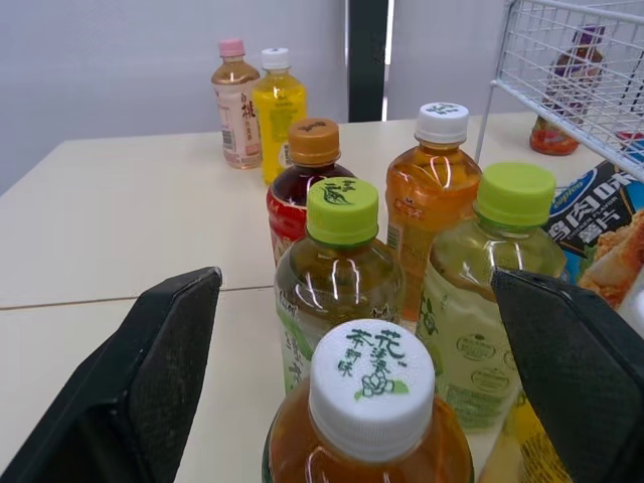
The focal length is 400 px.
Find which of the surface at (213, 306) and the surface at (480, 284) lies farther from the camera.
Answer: the surface at (480, 284)
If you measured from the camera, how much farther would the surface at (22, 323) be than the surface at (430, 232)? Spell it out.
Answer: eight centimetres
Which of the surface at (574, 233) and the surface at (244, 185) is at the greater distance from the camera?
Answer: the surface at (244, 185)
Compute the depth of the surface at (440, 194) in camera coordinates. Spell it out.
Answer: twenty-four centimetres
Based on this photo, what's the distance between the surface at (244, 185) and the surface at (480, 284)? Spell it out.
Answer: thirty-nine centimetres
